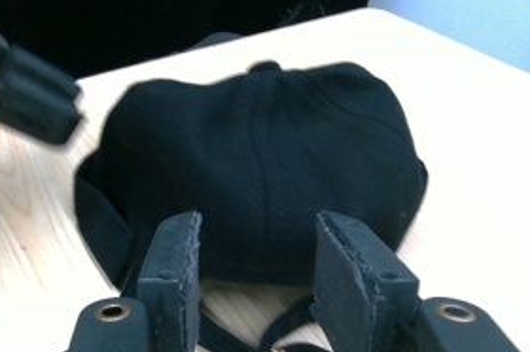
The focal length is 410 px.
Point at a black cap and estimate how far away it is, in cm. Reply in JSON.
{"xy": [265, 148], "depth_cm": 17.0}
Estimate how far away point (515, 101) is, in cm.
36.9
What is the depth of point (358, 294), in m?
0.075
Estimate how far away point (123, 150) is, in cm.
18.6
